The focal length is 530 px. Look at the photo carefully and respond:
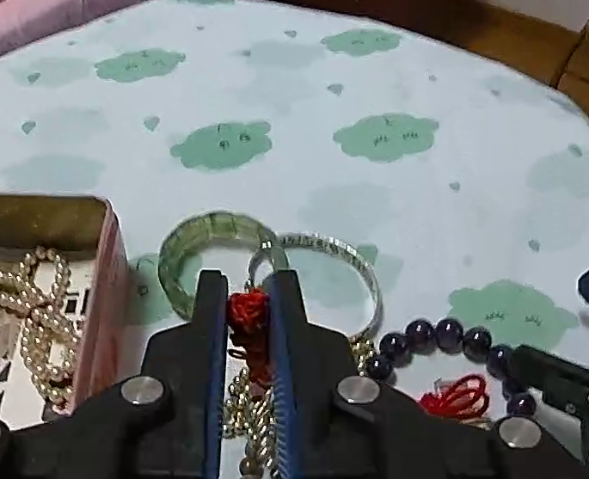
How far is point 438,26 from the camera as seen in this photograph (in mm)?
1574

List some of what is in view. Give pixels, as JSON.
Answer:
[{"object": "pendant necklace", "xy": [245, 318]}, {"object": "pearl string", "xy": [38, 315]}]

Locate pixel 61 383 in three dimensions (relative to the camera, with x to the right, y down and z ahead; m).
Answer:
(-0.100, 0.067, 0.213)

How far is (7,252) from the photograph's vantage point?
0.258m

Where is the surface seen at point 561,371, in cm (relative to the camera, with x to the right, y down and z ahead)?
(10.2, 5.4, 18.0)

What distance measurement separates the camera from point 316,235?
0.911 ft

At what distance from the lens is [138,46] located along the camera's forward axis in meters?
0.402

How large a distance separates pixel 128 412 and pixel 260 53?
367 millimetres

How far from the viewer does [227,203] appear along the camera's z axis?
299mm

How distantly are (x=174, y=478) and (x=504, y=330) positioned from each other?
210 mm

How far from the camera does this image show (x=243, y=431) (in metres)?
0.209

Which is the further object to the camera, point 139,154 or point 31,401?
point 139,154

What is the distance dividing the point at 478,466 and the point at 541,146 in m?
0.307

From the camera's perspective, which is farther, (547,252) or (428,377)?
(547,252)

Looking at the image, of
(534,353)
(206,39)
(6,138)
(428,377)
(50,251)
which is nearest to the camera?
(534,353)

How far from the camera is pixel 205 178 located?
311 millimetres

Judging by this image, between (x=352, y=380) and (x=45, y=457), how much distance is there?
0.051 metres

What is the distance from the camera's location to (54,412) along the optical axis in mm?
203
